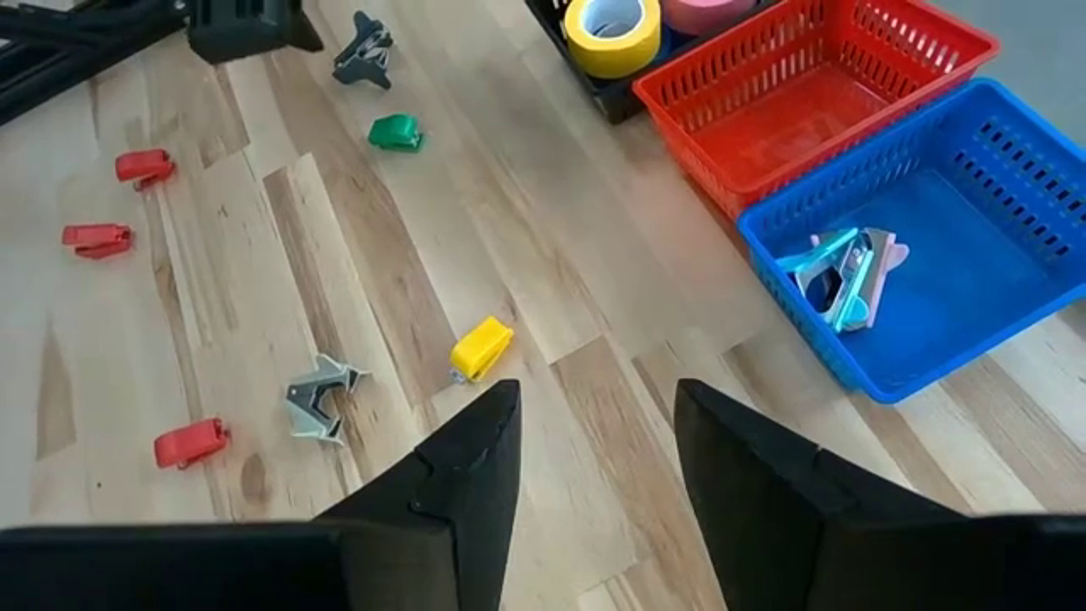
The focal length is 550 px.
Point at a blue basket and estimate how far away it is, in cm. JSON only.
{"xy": [962, 180], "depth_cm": 31.2}
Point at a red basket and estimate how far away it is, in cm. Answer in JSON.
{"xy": [801, 82], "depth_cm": 36.5}
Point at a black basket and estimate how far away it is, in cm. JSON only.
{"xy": [616, 100], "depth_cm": 35.8}
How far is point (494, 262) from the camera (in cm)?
36.8
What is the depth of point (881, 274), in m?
0.293
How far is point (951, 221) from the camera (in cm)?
31.3
